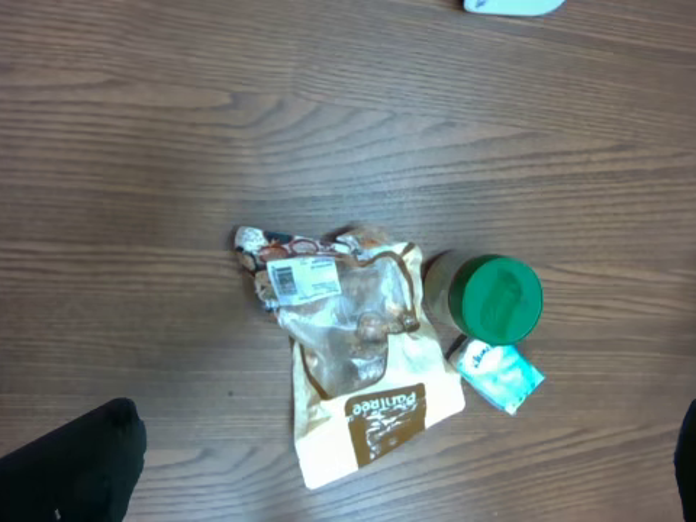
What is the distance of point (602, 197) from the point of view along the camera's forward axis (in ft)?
1.426

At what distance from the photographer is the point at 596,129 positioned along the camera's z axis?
0.428 meters

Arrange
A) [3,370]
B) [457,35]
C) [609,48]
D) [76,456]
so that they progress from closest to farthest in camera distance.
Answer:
[76,456], [3,370], [457,35], [609,48]

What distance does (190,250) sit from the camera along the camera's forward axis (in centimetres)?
37.6

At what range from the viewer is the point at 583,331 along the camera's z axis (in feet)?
1.455

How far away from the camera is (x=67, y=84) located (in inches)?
13.88

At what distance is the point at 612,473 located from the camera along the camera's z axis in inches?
18.24

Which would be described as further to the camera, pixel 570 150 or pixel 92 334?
pixel 570 150

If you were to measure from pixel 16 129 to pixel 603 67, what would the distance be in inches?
19.26

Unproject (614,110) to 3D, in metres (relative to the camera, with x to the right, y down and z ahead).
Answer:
(0.254, -0.143, 0.429)

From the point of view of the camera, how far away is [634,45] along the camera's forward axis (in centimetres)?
42.7

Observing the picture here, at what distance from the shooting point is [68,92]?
0.353 m

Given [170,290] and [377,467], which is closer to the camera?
[170,290]

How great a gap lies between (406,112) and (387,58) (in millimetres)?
46

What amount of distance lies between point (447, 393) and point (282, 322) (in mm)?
155

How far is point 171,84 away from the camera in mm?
364

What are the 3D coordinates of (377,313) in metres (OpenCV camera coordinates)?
(0.024, 0.042, 0.375)

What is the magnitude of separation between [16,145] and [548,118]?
1.402 ft

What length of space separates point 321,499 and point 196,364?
0.161 metres

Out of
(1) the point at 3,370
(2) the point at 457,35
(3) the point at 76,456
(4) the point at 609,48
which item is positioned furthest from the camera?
(4) the point at 609,48

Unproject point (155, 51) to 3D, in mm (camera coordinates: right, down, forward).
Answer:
(-142, -156, 360)

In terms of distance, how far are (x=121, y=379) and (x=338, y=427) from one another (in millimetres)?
173

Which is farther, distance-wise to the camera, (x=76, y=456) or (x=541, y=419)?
(x=541, y=419)
